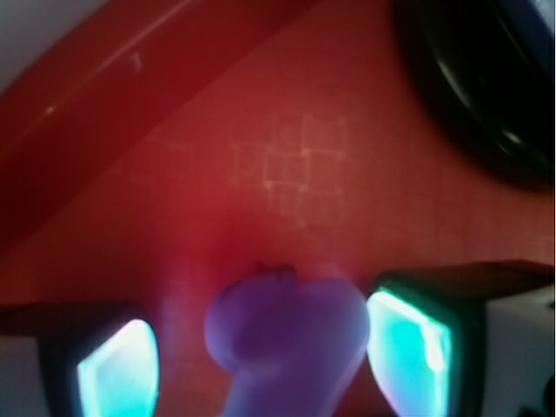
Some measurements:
Prompt: Estimate the distance from the camera to the spot at (215, 231).
[A] 78 mm
[B] 14 mm
[C] 44 mm
[D] 25 mm
Response: [A]

